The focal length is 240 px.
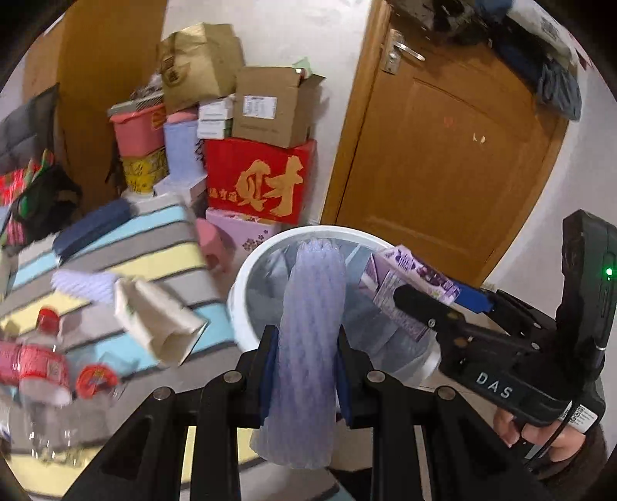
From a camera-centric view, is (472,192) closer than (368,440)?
No

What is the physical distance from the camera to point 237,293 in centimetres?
22.4

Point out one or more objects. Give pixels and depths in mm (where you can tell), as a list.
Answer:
- white plastic trash bucket (246,278): 240 mm
- red label (34,366)
- carton (401,281)
- red gift box (258,182): 804 mm
- soft lavender foam net sleeve (309,339)
- wooden door (455,154): 658 mm

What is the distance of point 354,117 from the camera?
68.7 cm

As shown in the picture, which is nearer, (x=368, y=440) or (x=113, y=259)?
(x=113, y=259)

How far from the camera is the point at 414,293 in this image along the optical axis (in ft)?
0.460

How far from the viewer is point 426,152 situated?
2.274ft

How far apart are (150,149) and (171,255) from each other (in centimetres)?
80.3

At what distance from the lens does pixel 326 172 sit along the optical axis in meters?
0.887

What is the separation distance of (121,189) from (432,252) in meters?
1.467

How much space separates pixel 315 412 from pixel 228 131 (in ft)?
2.809

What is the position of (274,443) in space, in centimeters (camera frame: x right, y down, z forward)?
(-1.4, 7.9, 8.5)

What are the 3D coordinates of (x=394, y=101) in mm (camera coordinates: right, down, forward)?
(296, -561, 605)

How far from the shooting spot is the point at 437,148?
0.670 metres

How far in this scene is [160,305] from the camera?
18.3 centimetres

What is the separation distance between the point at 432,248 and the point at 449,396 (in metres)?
1.041

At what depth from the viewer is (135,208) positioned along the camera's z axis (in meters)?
0.300

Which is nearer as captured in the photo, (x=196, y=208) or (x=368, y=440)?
(x=368, y=440)
